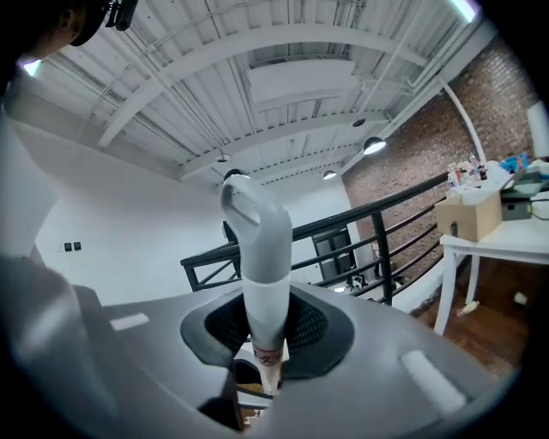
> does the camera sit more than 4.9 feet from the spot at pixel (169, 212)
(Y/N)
Y
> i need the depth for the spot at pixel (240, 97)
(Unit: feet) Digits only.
5.0
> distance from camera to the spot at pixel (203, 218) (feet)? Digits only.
11.0
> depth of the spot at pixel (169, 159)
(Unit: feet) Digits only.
7.3
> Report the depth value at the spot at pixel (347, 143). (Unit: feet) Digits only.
13.0
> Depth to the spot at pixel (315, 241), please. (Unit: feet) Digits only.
19.9
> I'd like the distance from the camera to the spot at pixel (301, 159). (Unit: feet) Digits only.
14.1
